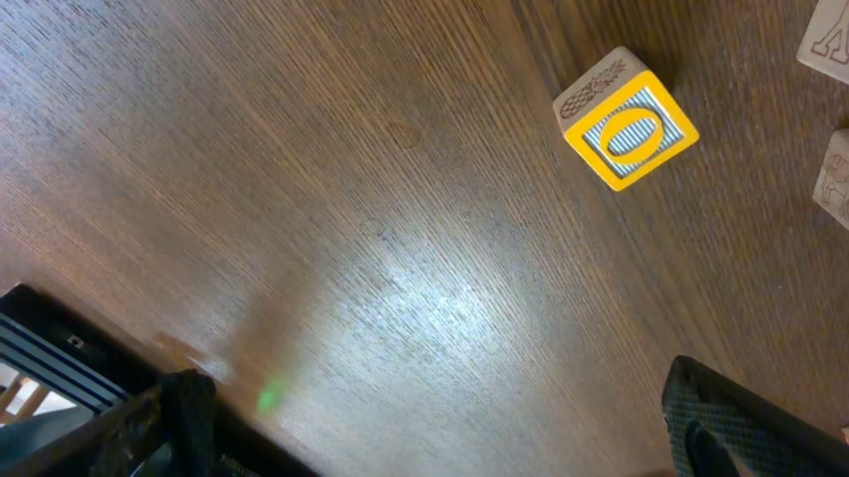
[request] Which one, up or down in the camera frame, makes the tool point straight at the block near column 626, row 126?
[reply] up
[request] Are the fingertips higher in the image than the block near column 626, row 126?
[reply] no
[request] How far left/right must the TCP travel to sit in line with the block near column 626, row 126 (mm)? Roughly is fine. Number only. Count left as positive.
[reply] -63
